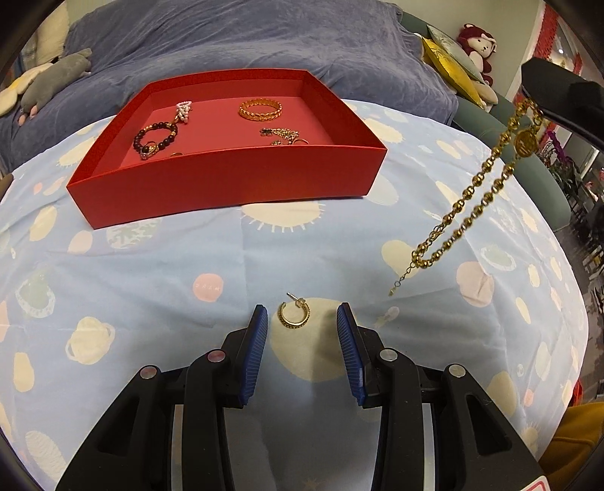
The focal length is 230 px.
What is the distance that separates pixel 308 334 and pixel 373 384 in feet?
0.197

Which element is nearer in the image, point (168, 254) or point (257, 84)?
point (168, 254)

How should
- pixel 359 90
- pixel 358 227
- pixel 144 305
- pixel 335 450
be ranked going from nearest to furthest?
pixel 335 450 → pixel 144 305 → pixel 358 227 → pixel 359 90

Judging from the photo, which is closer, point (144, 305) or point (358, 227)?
point (144, 305)

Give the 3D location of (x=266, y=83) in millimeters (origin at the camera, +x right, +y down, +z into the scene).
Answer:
(-55, -252, 276)

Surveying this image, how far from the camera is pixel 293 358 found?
0.377 feet

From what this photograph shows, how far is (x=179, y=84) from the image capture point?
23.3 centimetres

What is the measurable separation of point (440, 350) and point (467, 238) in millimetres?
129

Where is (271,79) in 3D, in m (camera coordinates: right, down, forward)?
(-0.047, -0.256, 0.272)

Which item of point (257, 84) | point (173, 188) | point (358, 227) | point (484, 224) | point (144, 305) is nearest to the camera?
point (144, 305)

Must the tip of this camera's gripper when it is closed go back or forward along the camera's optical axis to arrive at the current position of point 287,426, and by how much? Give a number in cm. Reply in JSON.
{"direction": "back", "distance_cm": 3.7}

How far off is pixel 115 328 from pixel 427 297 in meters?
0.208

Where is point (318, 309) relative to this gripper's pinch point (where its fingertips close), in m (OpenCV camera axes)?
(0.009, -0.003, 0.003)

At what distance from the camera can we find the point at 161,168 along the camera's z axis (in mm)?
119

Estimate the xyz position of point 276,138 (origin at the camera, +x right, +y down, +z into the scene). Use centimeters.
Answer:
(-2.8, -12.2, 22.7)

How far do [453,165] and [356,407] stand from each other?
0.347 metres

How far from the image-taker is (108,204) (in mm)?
122

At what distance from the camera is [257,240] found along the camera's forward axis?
0.504 ft

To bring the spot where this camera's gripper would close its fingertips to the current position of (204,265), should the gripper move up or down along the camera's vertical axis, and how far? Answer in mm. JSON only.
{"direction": "up", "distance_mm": 28}

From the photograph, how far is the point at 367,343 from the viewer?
0.289 ft

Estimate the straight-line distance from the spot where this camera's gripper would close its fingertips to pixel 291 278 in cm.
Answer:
2.4

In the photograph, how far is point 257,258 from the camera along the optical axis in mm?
146

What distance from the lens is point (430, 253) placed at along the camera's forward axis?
174 millimetres

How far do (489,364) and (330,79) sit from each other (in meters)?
0.865

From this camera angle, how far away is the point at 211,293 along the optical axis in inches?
5.04

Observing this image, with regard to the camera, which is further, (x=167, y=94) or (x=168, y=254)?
(x=167, y=94)

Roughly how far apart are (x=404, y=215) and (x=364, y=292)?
0.093m
